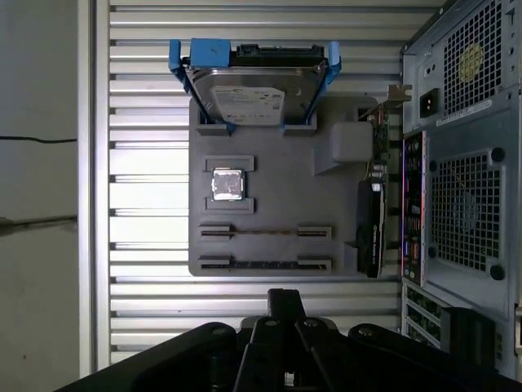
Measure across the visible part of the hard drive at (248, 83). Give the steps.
Physical size ≈ 11.0 cm
Edges: (182, 82), (326, 86)
Apparent size = √((326 − 182)² + (86 − 82)²) = 144 px
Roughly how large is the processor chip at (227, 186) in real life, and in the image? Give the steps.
Physical size ≈ 3.5 cm
Edges: (227, 168), (227, 200)
Apparent size = 200 − 168 = 32 px
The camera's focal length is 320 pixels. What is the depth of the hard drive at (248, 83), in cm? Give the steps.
Distance = focal length × physical size / apparent size = 320 × 11.0 / 144 = 24.4 cm
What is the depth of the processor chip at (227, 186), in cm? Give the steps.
Distance = focal length × physical size / apparent size = 320 × 3.5 / 32 = 35.0 cm
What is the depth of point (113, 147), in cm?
37.4
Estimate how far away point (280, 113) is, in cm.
31.3
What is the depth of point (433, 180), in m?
0.30
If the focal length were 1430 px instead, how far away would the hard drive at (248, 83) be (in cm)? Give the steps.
Distance = focal length × physical size / apparent size = 1430 × 11.0 / 144 = 109.2 cm
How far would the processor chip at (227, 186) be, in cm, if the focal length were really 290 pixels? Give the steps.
Distance = focal length × physical size / apparent size = 290 × 3.5 / 32 = 31.7 cm
